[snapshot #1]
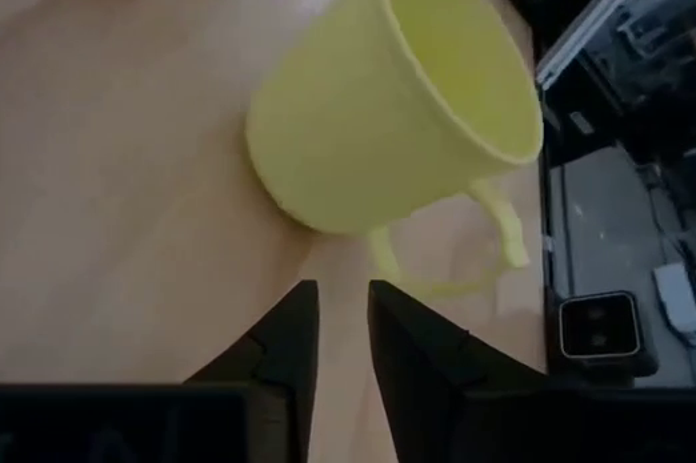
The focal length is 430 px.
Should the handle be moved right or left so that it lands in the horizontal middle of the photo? Left
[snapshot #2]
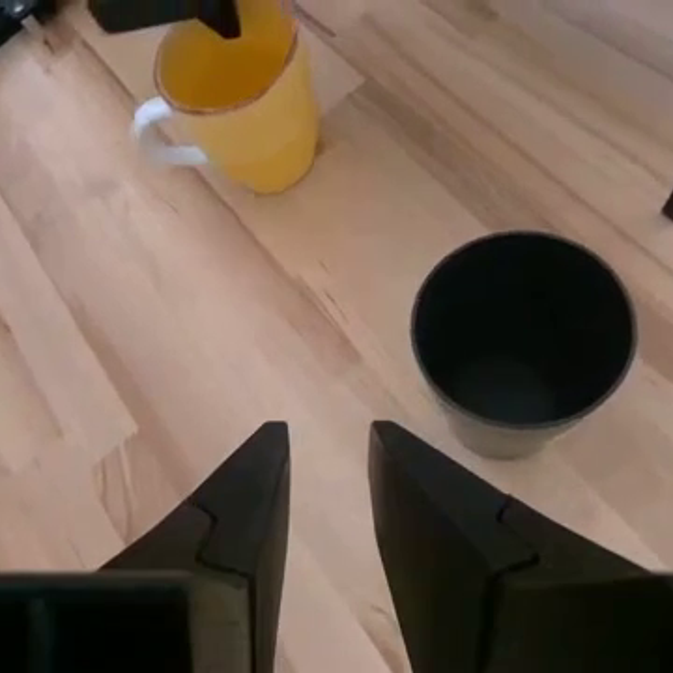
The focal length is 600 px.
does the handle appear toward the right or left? Left
